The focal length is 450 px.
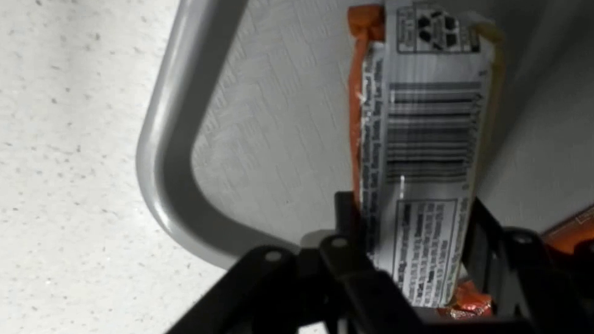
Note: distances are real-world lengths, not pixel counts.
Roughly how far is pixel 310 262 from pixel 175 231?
0.366 feet

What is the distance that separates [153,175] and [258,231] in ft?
0.206

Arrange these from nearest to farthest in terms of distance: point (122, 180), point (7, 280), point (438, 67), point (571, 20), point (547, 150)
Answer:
point (438, 67) < point (571, 20) < point (547, 150) < point (122, 180) < point (7, 280)

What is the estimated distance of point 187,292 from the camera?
27.0 centimetres

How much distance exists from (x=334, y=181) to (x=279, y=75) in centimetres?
5.8

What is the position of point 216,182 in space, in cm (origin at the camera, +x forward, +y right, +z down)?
(22.0, -3.9, 0.8)

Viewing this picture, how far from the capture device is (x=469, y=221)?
0.476 feet

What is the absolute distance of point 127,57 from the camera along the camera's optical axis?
191 millimetres

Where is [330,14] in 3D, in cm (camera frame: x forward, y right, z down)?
(17.2, 1.3, -5.9)

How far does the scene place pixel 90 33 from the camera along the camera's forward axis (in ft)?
0.614

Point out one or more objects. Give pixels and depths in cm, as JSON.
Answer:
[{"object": "orange-and-white snack bar", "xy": [430, 131], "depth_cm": 12.1}]

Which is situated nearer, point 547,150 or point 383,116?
point 383,116

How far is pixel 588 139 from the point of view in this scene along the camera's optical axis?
191 mm

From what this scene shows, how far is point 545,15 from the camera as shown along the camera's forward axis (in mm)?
165

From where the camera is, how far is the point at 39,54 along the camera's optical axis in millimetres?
194

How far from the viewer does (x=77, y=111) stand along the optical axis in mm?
208
